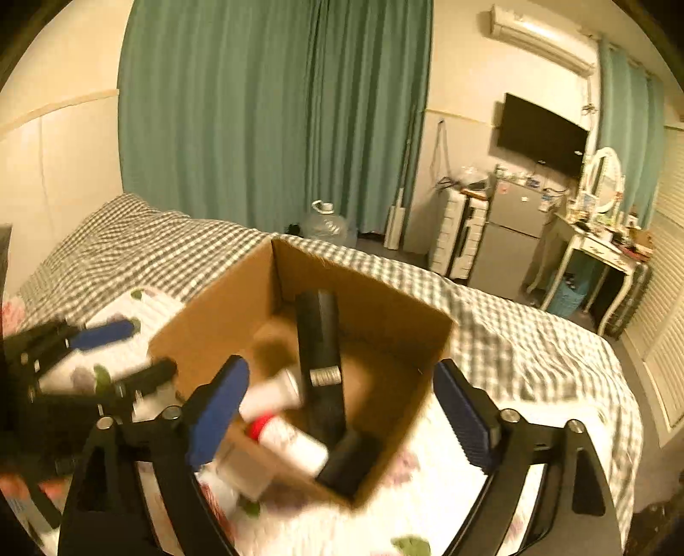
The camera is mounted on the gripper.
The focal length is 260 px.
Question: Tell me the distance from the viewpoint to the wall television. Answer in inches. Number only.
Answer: 48.2

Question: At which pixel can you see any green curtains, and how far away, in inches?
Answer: (273, 111), 56.8 in

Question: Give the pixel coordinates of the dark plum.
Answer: Not visible

